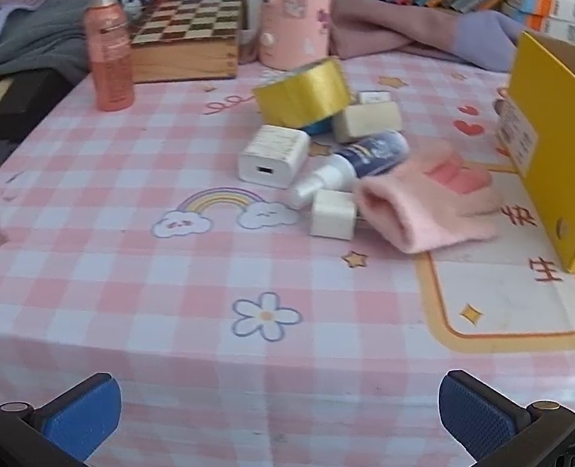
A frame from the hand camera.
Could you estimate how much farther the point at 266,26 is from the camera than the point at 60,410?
457 millimetres
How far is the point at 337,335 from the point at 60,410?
195 millimetres
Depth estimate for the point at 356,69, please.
595 millimetres
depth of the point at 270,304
293 millimetres
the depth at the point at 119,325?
276 millimetres
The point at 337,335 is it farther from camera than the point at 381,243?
No
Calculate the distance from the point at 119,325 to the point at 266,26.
422 millimetres
